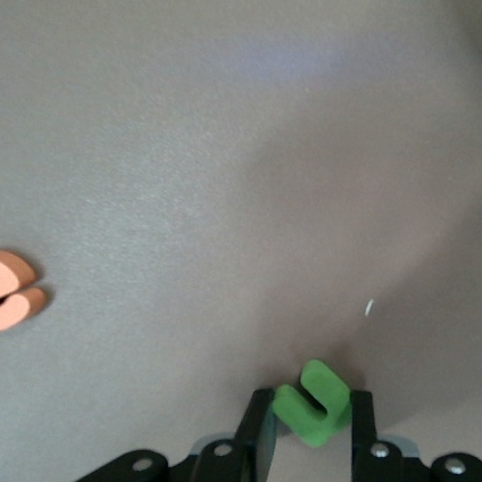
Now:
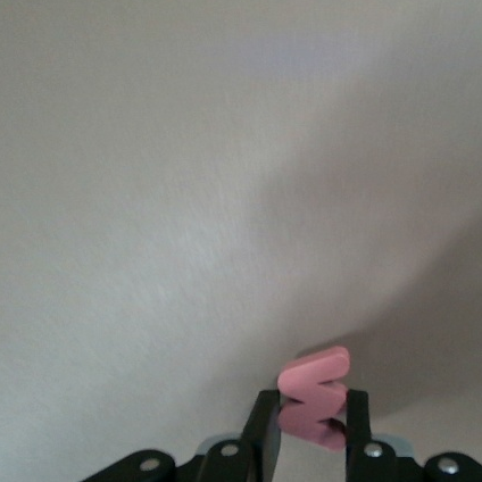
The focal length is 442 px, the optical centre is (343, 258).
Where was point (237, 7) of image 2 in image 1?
out of view
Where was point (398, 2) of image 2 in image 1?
out of view
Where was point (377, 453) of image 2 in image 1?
on the gripper
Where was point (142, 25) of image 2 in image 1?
out of view
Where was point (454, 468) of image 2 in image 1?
on the gripper
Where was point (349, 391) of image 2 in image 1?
on the gripper
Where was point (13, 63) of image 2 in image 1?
out of view
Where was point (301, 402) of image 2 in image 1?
moved
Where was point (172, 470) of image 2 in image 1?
on the gripper
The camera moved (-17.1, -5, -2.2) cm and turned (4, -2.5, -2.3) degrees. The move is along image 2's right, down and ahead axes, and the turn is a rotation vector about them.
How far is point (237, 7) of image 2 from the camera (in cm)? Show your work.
In image 1: out of view, so can't triangulate
Estimated depth ≈ 15.4 cm
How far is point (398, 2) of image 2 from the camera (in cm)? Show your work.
In image 1: out of view, so can't triangulate
Estimated depth ≈ 15.3 cm
